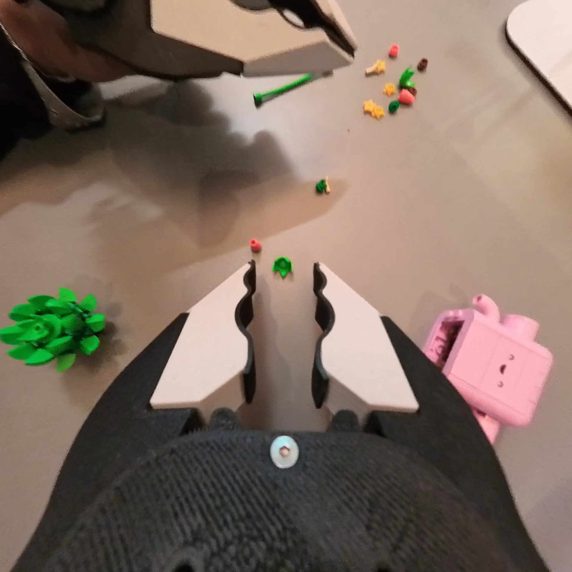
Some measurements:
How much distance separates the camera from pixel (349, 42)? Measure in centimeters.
13.0 cm
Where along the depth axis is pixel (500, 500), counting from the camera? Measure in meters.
0.047 m
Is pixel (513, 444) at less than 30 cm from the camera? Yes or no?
yes
